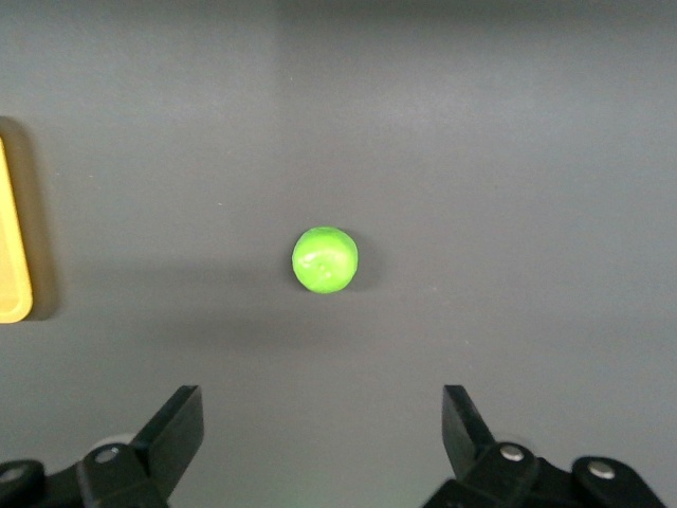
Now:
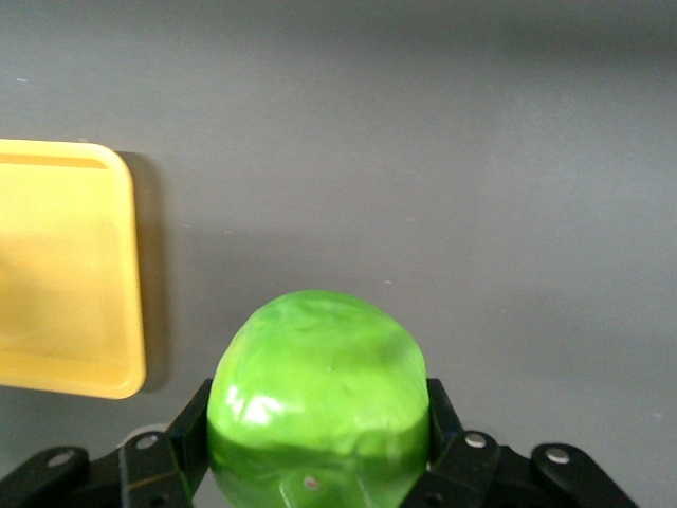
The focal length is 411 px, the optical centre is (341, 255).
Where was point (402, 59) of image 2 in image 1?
[202, 30]
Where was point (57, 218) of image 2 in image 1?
out of view
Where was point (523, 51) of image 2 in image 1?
[289, 19]
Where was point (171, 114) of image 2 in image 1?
[27, 83]
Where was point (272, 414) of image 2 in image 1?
out of view
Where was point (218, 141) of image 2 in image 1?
[69, 103]
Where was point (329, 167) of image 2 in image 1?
[159, 118]
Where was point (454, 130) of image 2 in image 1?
[248, 82]
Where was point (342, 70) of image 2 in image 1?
[158, 41]
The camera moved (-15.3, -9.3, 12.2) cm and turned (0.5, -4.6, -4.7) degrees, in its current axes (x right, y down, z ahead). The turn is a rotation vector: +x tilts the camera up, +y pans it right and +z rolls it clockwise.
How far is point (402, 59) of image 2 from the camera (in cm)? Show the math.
Same point in image 1: (202, 30)
Lens distortion: small
With the camera's turn undone = (202, 30) rotated by (-0.5, 4.6, 4.7) degrees = (256, 30)
Parallax in x = 256 - 402 = -146 px
Pixels from centre = 256 - 341 = -85 px
Depth = (focal length × move right - pixels from centre × move ahead) / parallax = (411 × (-15.3) - (-85) × 12.2) / (-146) = (-6288.3 - (-1037)) / (-146) = -5251.3 / (-146) = 36.0 cm
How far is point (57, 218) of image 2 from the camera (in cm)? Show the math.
Same point in image 1: out of view, so can't triangulate
Estimated depth ≈ 42.7 cm
